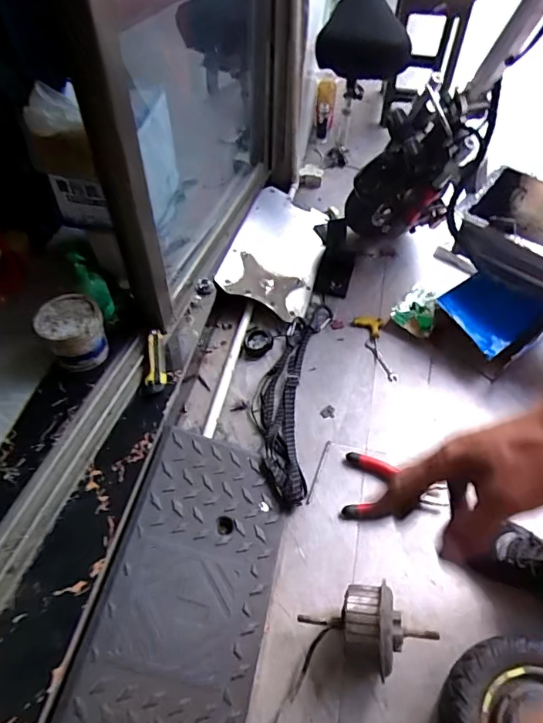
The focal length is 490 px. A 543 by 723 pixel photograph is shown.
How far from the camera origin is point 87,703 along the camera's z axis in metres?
0.649

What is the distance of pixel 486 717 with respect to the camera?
0.655 m

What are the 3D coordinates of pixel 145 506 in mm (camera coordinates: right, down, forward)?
(-211, 243, 815)

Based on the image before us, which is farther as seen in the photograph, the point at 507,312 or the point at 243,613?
the point at 507,312

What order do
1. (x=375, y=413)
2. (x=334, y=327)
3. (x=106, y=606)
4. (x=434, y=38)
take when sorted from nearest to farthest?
(x=106, y=606)
(x=375, y=413)
(x=334, y=327)
(x=434, y=38)

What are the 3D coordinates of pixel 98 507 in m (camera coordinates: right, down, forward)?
(-0.287, 0.242, 0.807)

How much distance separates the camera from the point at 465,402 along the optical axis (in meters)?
1.047

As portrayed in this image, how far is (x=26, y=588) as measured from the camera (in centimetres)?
73.1

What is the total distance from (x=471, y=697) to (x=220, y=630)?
0.364 meters

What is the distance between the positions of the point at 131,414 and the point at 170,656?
40.5cm

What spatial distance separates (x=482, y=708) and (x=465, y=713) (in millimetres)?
27

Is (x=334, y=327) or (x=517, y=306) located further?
(x=334, y=327)

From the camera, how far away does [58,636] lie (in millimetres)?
693

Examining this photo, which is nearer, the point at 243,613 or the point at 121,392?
the point at 243,613

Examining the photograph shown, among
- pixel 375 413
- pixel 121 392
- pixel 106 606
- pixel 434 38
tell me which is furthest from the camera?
pixel 434 38

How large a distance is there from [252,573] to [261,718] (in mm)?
197

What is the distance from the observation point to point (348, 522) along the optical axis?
88.1cm

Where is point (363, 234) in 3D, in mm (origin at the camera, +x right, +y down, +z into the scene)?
(259, -356, 1366)

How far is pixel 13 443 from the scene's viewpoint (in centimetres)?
88.1

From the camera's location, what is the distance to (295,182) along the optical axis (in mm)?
1493

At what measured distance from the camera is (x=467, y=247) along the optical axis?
3.509ft

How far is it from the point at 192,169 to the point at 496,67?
0.872 m

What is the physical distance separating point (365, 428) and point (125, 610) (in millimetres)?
549
